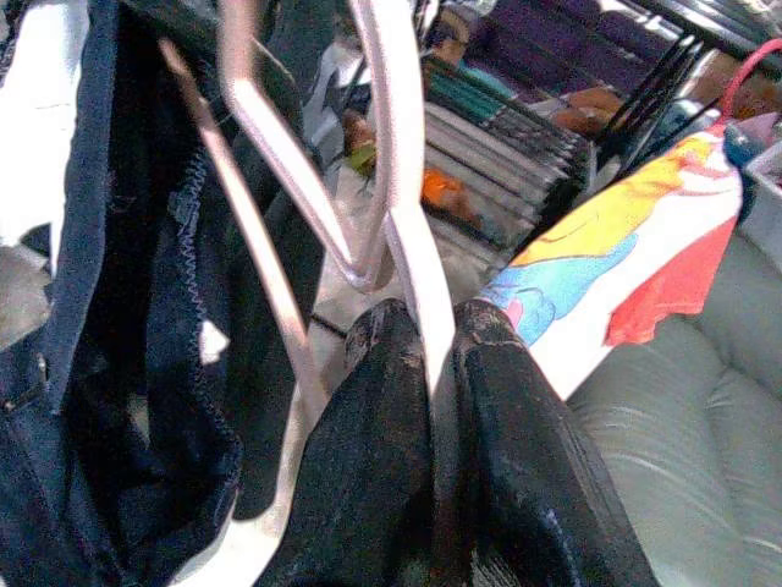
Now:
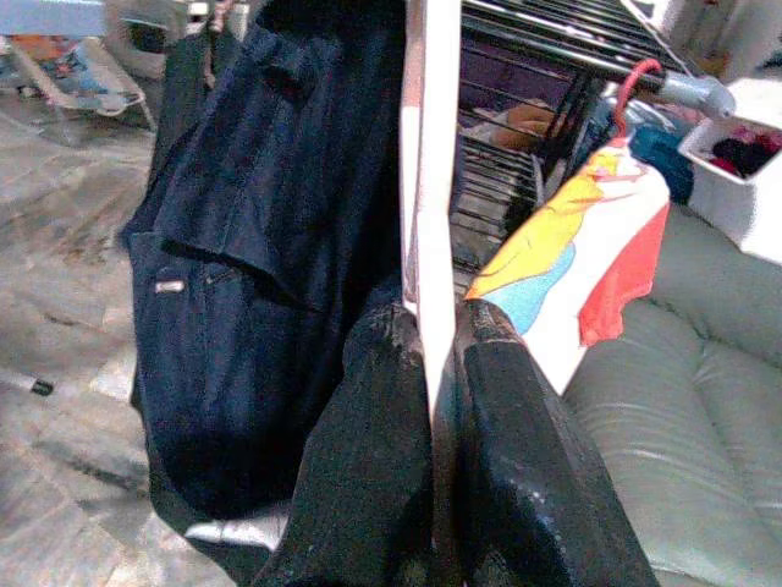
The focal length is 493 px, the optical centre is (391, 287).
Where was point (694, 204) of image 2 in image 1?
[746, 227]
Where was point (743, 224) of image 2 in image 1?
out of view
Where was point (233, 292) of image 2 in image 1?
moved
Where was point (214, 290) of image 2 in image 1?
moved
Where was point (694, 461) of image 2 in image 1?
[693, 482]
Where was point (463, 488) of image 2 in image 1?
on the gripper
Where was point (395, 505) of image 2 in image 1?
on the gripper
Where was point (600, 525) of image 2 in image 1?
on the gripper
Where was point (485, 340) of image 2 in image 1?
on the gripper
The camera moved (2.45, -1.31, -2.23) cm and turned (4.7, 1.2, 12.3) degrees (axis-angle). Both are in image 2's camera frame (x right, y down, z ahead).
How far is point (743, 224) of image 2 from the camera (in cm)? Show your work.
In image 1: out of view, so can't triangulate
Estimated depth ≈ 91.2 cm
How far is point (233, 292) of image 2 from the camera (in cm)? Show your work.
In image 1: it moved, so can't triangulate
Estimated depth ≈ 24.2 cm
